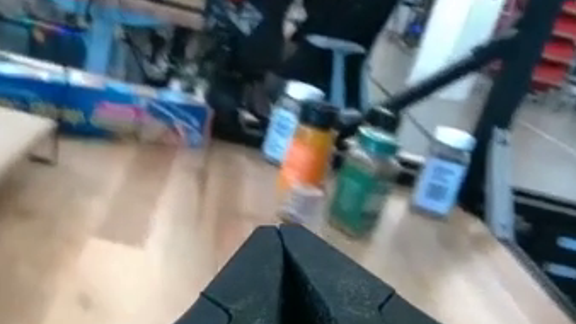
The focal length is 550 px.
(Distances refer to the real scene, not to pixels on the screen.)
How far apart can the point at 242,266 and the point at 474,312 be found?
478 millimetres

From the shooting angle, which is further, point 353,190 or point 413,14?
point 413,14

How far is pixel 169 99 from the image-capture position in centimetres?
66.5

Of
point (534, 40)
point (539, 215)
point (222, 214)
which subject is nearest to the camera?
point (222, 214)

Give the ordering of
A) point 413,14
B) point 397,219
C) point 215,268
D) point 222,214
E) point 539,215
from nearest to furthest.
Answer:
point 215,268 < point 222,214 < point 397,219 < point 539,215 < point 413,14

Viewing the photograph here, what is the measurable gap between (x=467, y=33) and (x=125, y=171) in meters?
3.67

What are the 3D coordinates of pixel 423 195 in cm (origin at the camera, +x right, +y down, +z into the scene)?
(16.3, 4.1, 70.5)

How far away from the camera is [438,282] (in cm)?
54.8

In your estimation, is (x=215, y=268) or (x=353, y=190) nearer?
(x=215, y=268)

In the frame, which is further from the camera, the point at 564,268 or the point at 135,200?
the point at 564,268

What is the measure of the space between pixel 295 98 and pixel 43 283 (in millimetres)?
390

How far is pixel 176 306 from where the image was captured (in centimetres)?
39.1

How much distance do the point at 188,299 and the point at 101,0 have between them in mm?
1996

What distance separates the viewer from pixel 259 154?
74.8 cm

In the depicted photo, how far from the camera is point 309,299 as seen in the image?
0.08 meters

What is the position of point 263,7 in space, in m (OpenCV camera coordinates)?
(-0.033, -0.190, 0.680)

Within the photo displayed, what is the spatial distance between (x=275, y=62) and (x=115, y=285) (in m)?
0.42

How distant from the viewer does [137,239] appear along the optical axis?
456 millimetres

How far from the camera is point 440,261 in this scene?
0.59 metres

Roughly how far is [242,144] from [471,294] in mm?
355

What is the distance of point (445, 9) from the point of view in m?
3.87

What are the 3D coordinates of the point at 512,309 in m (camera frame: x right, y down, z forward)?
(0.205, 0.136, 0.539)

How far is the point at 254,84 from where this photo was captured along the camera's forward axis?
75.4 centimetres
